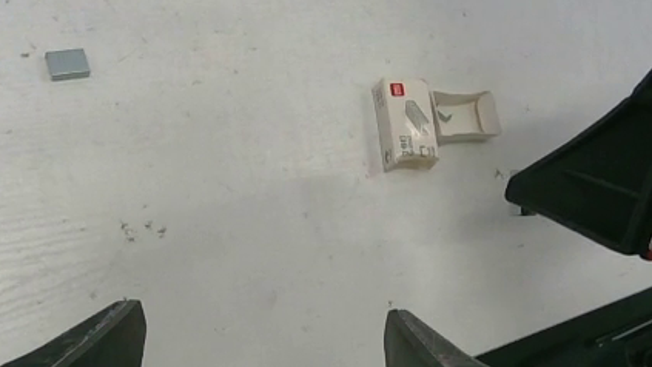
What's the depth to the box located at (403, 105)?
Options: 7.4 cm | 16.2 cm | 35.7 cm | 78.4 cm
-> 35.7 cm
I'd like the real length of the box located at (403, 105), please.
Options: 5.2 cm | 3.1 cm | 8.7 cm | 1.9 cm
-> 5.2 cm
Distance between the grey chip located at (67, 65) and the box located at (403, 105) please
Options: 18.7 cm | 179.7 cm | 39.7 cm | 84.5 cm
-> 18.7 cm
